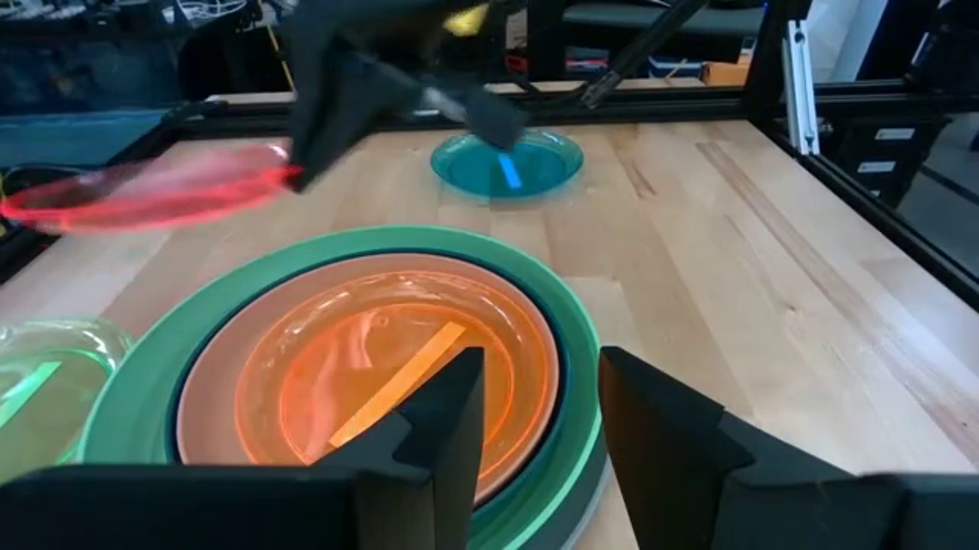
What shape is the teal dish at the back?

The teal dish at the back is round.

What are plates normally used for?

Serving or holding food

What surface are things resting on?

A light wooden tabletop

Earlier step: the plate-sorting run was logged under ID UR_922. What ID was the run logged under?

UR_922

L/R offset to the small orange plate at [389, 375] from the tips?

2.7 in to the left.

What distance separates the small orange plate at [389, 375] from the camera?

Around 10.6 in.

